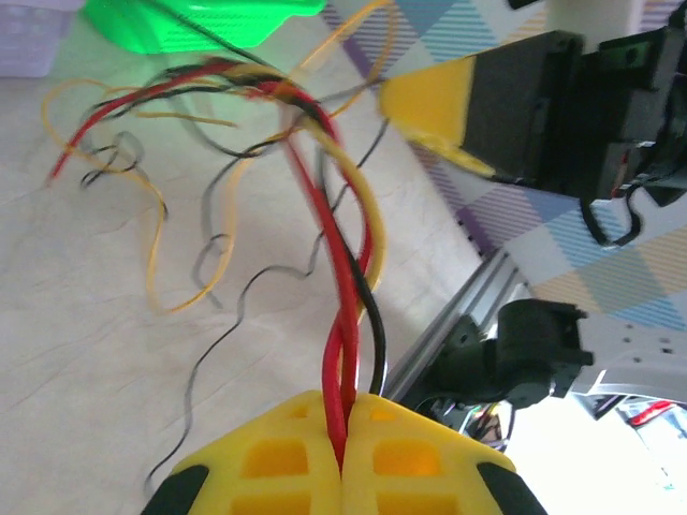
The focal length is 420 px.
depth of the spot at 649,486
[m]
Approx. 0.685 meters.

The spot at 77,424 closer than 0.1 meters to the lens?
No.

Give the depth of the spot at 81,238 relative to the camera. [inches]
Approx. 11.5 inches.

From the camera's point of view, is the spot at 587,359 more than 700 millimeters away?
No.

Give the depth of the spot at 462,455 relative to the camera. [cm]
Approx. 6.6 centimeters.

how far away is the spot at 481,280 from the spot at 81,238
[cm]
Approx. 50.7 centimeters.

